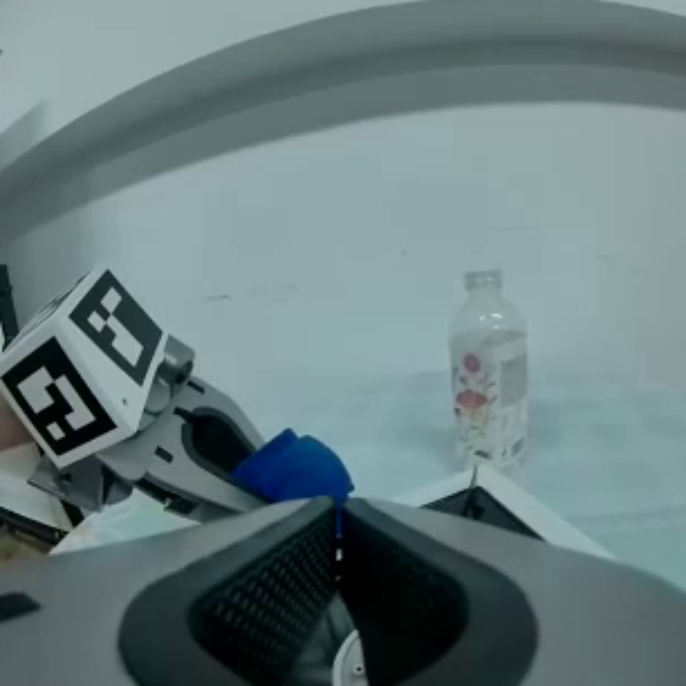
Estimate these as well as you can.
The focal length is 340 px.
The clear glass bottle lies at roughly 32 cm from the camera.
